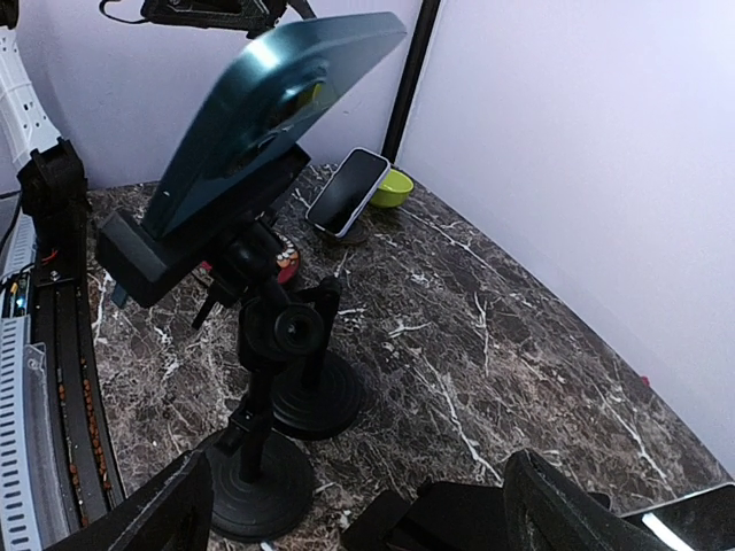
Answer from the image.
The depth of the spot at pixel [447, 116] is 0.83 meters.
The spot at pixel [237, 127] is at a depth of 0.07 meters.
The estimated distance from the spot at pixel [113, 358] to the spot at pixel [654, 137] is 0.81 meters.
The actual distance between the spot at pixel [447, 116] and the spot at pixel [237, 127] is close to 0.86 meters.
Along the camera's viewing axis, the spot at pixel [516, 101] is 0.67 meters out.
